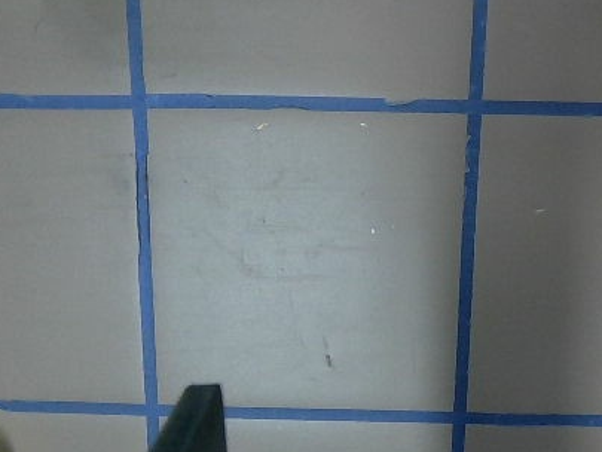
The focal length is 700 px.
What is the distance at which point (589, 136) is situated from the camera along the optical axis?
1.562 ft

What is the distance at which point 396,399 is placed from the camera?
1.751 feet

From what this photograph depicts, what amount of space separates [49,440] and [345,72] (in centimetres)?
37.1

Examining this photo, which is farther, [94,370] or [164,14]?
[94,370]

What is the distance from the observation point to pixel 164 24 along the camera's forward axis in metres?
0.500

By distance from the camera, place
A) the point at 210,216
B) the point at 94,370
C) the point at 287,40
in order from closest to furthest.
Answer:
the point at 287,40, the point at 210,216, the point at 94,370

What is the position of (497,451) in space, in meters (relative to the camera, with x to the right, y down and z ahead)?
(0.154, 0.177, 0.532)

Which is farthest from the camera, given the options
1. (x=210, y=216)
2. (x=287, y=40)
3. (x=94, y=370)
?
(x=94, y=370)

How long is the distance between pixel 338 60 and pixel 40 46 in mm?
210

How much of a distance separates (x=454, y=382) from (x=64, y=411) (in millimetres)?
306

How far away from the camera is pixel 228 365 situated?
0.545m

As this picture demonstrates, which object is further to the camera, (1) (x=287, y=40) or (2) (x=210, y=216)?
(2) (x=210, y=216)

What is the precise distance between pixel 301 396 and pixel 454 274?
15.2 centimetres

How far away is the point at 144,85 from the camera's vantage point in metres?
0.510

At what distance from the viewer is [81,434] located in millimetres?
572

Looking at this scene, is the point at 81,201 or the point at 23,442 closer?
the point at 81,201

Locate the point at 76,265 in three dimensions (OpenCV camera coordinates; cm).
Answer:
(-16.7, 3.0, 54.3)

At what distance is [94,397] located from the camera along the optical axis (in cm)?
56.4

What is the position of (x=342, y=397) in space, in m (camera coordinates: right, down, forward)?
(0.032, 0.133, 0.539)

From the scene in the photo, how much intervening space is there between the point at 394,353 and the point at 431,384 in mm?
38

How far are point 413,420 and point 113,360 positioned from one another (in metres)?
0.237

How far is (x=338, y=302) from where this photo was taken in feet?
1.719

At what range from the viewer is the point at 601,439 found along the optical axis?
20.44 inches
